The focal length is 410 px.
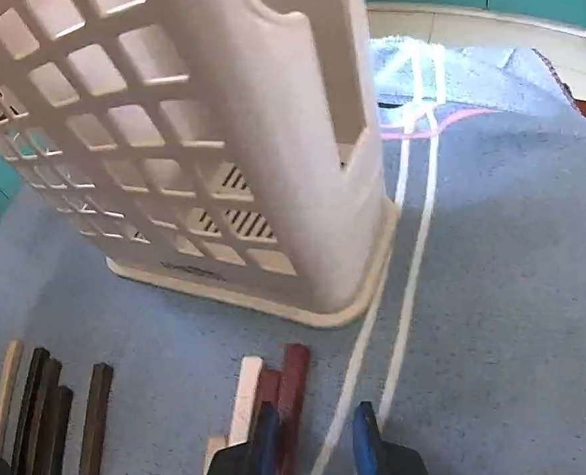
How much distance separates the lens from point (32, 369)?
0.161 meters

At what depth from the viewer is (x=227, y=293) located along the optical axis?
15.4 centimetres

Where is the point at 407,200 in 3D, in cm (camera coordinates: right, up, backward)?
(4.6, 1.6, -16.1)

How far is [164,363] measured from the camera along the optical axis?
14.8 cm

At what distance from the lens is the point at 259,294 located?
0.147 m

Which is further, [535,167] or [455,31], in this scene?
[455,31]

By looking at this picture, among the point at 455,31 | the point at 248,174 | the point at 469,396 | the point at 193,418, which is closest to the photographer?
the point at 248,174

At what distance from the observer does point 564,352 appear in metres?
0.106

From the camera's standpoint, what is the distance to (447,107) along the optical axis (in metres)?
0.178

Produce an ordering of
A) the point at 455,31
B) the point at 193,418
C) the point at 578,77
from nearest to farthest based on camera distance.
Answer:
1. the point at 193,418
2. the point at 578,77
3. the point at 455,31

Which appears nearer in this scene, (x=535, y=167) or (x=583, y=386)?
(x=583, y=386)

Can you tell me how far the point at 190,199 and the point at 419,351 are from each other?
8.5cm

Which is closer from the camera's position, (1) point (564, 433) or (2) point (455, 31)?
(1) point (564, 433)

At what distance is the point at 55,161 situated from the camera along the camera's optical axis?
11.4 cm

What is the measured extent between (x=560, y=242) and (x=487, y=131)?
6.1 cm

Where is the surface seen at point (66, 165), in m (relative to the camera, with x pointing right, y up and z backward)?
(-0.071, 0.025, -0.114)

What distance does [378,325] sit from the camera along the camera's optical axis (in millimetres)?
135

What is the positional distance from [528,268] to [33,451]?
0.212 m

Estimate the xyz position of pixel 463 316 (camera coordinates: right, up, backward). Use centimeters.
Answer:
(5.7, -2.5, -12.7)

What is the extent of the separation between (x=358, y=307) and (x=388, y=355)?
2.0 cm

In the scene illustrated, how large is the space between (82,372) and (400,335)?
0.135 metres

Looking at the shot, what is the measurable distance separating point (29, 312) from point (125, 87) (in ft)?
0.559

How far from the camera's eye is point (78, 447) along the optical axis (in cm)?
13.6
